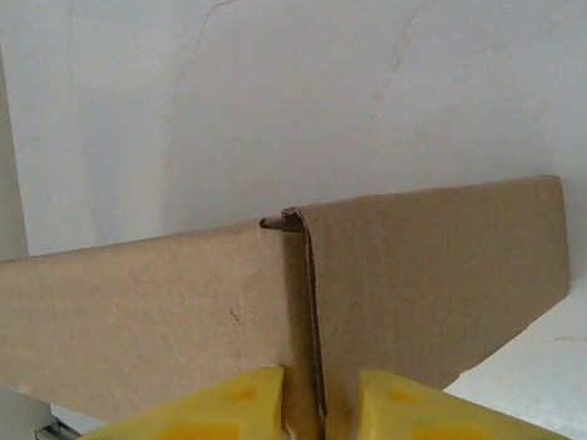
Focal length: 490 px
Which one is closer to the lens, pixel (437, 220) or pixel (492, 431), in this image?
Pixel (492, 431)
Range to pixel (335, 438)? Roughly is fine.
0.09 m
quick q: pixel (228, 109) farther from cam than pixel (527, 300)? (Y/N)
Y
